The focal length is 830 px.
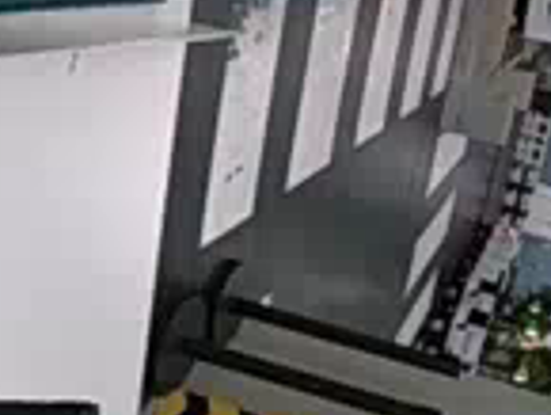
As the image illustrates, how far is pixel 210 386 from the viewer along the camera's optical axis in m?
2.881

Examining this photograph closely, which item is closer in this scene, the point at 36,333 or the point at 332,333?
the point at 36,333

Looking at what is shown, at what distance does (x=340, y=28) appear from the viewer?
11.349 ft

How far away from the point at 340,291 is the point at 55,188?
437.3 cm

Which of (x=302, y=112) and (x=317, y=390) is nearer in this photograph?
(x=317, y=390)

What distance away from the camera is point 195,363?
293.6cm

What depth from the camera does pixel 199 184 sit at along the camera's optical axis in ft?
8.666

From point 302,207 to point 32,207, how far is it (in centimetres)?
317.8

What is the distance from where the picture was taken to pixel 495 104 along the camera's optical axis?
671.5cm

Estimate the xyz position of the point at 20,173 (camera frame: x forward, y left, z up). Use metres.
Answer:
(0.515, 0.147, 0.021)

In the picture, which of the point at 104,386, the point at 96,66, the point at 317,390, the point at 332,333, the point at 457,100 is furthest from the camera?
the point at 457,100

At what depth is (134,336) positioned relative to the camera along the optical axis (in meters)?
0.710

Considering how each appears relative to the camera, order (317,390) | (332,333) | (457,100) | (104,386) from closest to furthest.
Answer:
1. (104,386)
2. (317,390)
3. (332,333)
4. (457,100)

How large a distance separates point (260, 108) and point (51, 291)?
2.363 metres

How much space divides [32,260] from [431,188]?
6.818 metres

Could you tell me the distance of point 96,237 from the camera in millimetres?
616

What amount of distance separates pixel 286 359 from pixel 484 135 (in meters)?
4.005

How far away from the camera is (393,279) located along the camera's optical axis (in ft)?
21.237

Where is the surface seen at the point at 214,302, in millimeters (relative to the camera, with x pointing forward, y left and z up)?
(2991, 198, -331)

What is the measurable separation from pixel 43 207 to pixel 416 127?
5.259 metres

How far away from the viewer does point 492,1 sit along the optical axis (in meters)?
6.753

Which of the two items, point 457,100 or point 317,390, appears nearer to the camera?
point 317,390

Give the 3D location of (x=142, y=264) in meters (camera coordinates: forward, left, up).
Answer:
(0.694, 0.103, -0.045)
